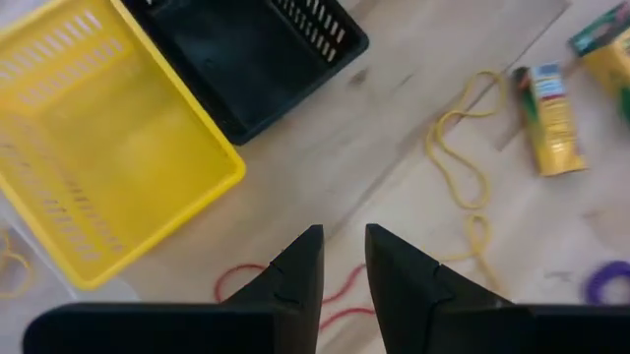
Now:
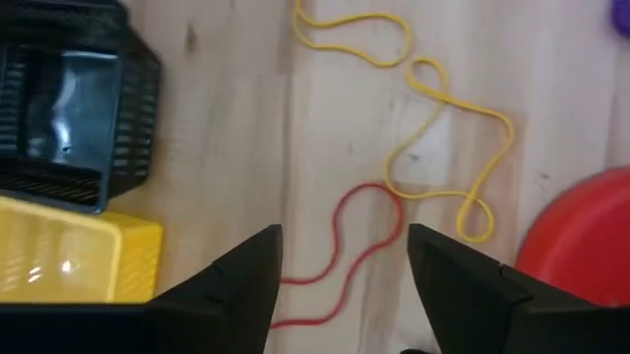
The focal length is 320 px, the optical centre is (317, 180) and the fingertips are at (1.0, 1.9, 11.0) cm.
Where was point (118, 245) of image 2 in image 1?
[233, 176]
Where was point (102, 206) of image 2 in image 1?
[241, 141]
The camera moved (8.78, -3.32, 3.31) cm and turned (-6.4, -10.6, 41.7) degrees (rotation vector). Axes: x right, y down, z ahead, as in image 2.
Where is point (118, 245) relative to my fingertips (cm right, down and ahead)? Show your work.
In image 1: (233, 176)
Lens distortion: small
Corrected for the turn = (233, 176) rotated by (6.4, 10.6, -41.7) degrees = (295, 179)
Shift in x = 295 - 118 = 177 px
Pixels from centre = 295 - 317 = -22 px
Depth = (focal length × move right - pixels from centre × move ahead) / shift = (320 × 8.78 - (-22) × 3.31) / 177 = (2809.6 - (-72.82)) / 177 = 2882.42 / 177 = 16.3 cm
Right of the camera ≈ -10.3 cm
Down from the camera ≈ 3.4 cm
Offset = (right, down, depth) - fingertips = (-10.3, 3.4, 16.3) - (1.0, 1.9, 11.0) = (-11.3, 1.5, 5.3) cm
Between the fingers? no
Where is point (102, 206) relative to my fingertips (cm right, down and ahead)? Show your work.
In image 1: (241, 141)
Lens distortion: small
Corrected for the turn = (241, 141) rotated by (6.4, 10.6, -41.7) degrees = (277, 148)
Shift in x = 277 - 102 = 175 px
Pixels from centre = 277 - 317 = -40 px
Depth = (focal length × move right - pixels from centre × move ahead) / shift = (320 × 8.78 - (-40) × 3.31) / 175 = (2809.6 - (-132.4)) / 175 = 2942 / 175 = 16.8 cm
Right of the camera = (x - centre x) × depth / focal length = (102 - 317) × 16.8 / 320 = -11.3 cm
Down from the camera = (y - centre y) × depth / focal length = (206 - 180) × 16.8 / 320 = 1.4 cm
Offset = (right, down, depth) - fingertips = (-11.3, 1.4, 16.8) - (1.0, 1.9, 11.0) = (-12.3, -0.5, 5.8) cm
Between the fingers? no
